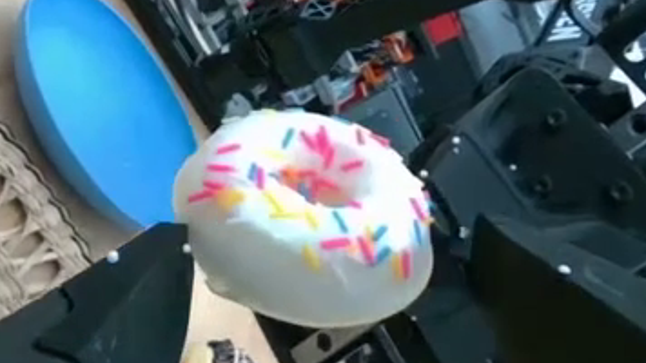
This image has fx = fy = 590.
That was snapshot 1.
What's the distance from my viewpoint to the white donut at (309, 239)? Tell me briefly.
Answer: Maybe 10.2 centimetres.
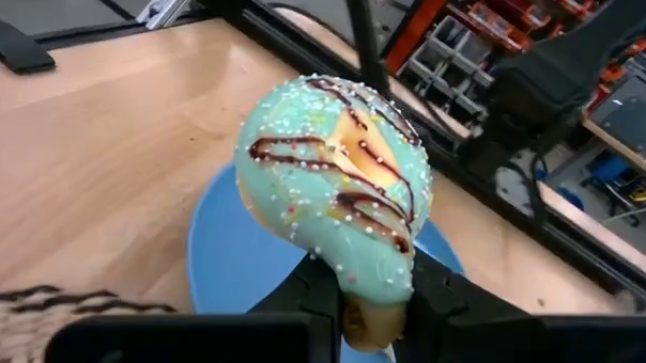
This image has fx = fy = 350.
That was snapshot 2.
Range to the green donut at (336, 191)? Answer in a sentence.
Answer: That's 7.9 centimetres.
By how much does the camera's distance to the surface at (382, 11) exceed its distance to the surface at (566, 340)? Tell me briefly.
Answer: About 207.7 centimetres.
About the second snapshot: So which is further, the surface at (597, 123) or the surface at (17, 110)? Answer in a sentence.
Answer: The surface at (597, 123), it's more distant.
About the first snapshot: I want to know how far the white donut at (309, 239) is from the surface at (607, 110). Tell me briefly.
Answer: 12.0 centimetres or so.
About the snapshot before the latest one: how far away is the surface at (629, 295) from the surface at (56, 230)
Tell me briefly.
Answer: roughly 29.3 centimetres
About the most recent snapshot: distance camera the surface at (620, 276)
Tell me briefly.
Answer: Close to 40.2 centimetres.
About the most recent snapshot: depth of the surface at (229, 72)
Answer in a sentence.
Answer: The camera is 34.3 centimetres from the surface at (229, 72).
